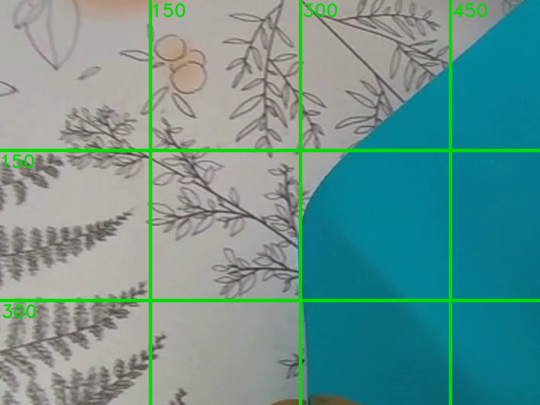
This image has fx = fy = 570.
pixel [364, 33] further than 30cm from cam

No

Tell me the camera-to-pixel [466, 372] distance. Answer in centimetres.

11.3cm, roughly.

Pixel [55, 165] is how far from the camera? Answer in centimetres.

14.2cm.

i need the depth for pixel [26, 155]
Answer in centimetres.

Estimated at 14.3cm.

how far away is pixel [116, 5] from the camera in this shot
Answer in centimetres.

Around 16.0cm.

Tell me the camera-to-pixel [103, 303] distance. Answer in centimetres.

Around 13.0cm.

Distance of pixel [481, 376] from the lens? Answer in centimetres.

Its depth is about 11.3cm.

